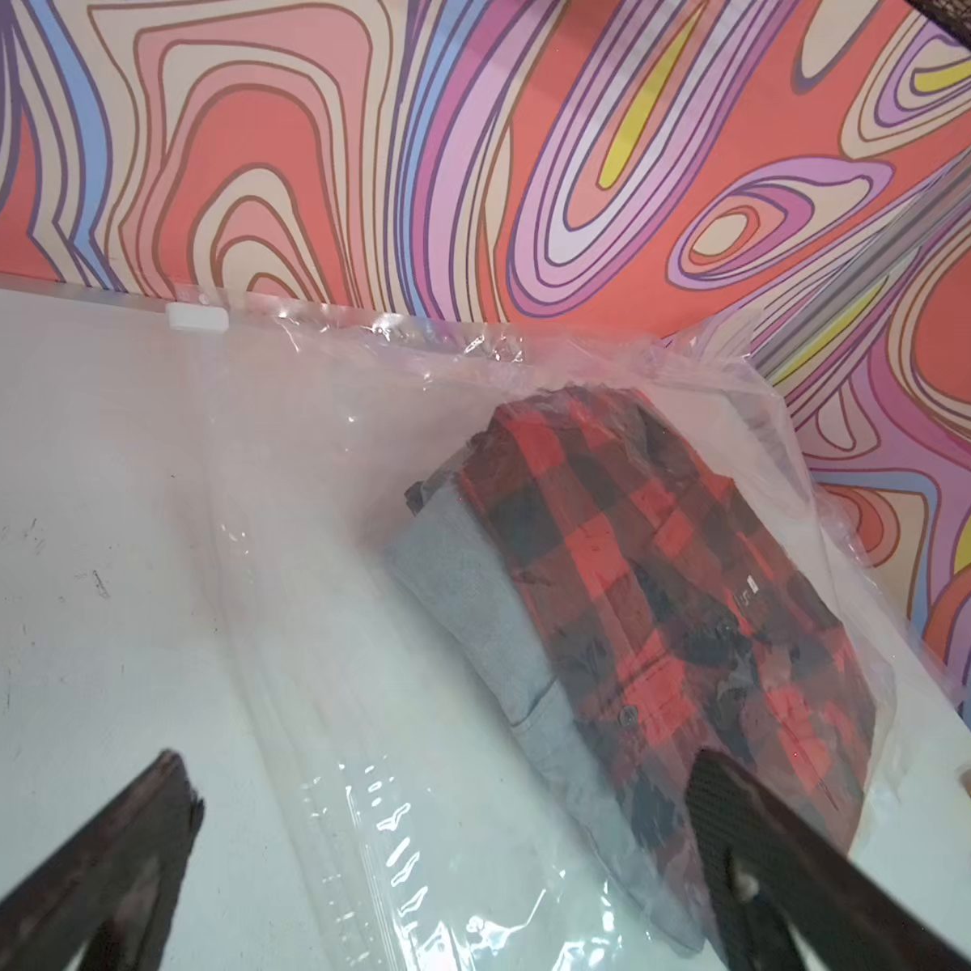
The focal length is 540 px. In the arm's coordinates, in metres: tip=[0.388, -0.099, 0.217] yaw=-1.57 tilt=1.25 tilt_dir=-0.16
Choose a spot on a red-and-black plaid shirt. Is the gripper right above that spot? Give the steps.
Red-and-black plaid shirt: at (697, 645)
Spot straight below the gripper: (230, 919)
Offset right in the picture: about 0.246 m
Offset up in the picture: about 0.136 m
Picture right, in the arm's axes = (cos(yaw), sin(yaw)) = (cos(-1.57), sin(-1.57)) = (0.001, -1.000)
Picture up, in the arm's axes = (-sin(yaw), cos(yaw)) = (1.000, 0.001)
Move = offset right * picture right + offset up * picture up = 0.246 * (0.001, -1.000) + 0.136 * (1.000, 0.001) = (0.136, -0.246) m
Goal = tip + move = (0.388, -0.099) + (0.136, -0.246) = (0.524, -0.345) m
Length of the move = sqrt(0.136^2 + (-0.246)^2) = 0.281 m
Lined up (within 0.02 m)? 0.281 >= 0.02, so no
